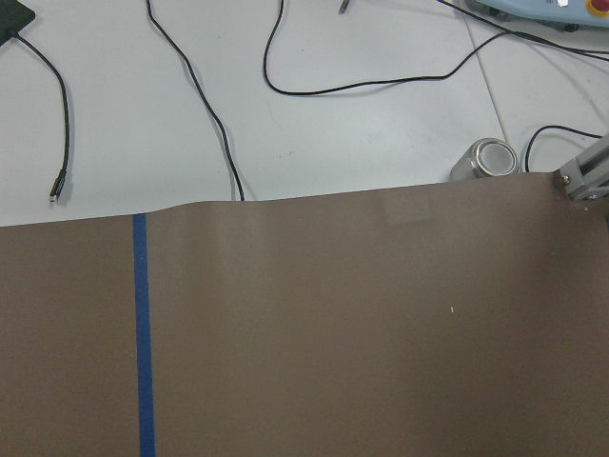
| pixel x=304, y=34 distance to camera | 57 centimetres |
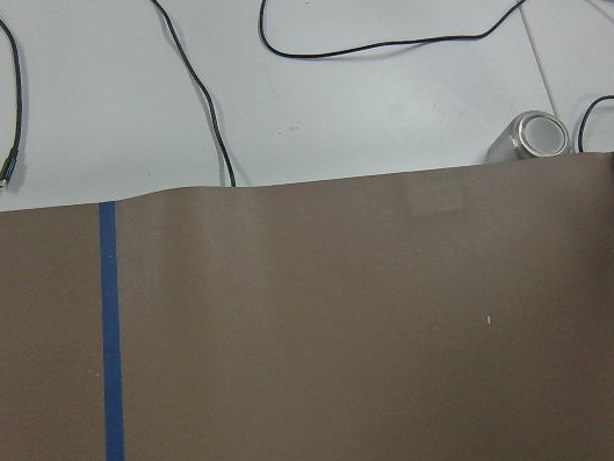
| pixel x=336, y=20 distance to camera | 55 centimetres |
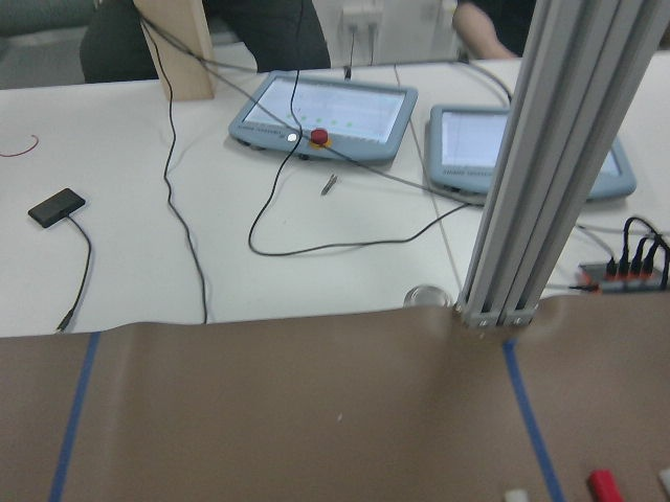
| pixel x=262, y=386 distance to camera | 42 centimetres |
